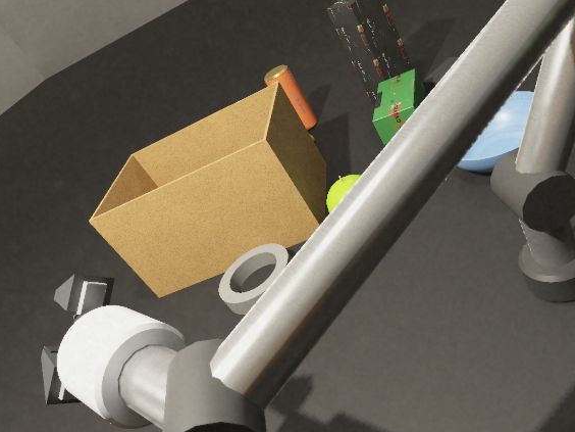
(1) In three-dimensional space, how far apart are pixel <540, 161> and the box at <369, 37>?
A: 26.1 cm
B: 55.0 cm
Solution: B
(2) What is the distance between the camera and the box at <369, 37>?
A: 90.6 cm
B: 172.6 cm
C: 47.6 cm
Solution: A
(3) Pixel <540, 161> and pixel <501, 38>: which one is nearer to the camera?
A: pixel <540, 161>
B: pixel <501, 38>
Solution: B
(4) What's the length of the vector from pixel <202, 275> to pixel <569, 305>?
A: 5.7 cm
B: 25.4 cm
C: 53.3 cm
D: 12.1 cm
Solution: C
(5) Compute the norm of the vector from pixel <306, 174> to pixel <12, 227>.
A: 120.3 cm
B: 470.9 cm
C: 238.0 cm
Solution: A
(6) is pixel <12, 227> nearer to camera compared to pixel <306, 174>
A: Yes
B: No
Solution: B
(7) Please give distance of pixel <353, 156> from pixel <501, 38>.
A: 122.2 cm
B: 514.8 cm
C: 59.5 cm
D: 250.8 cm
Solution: C
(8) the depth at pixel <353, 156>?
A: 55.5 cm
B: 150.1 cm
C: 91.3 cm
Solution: C
